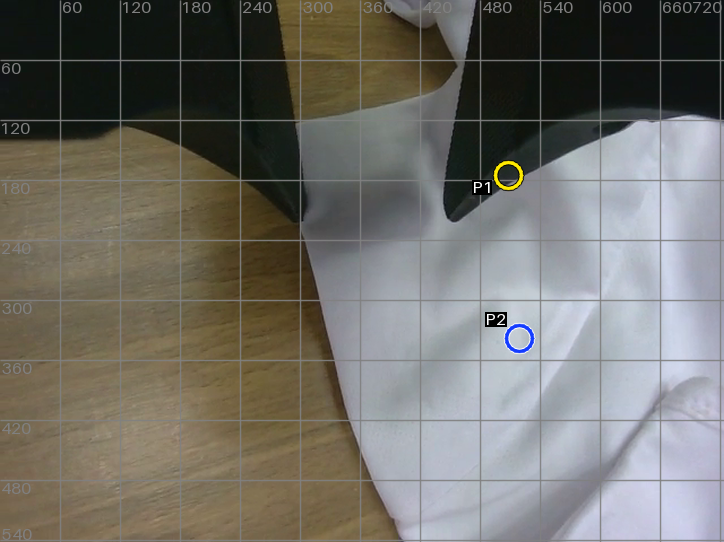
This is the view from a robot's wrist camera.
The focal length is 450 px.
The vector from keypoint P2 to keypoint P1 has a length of 0.076 metres.
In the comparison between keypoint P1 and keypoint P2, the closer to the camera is keypoint P1.
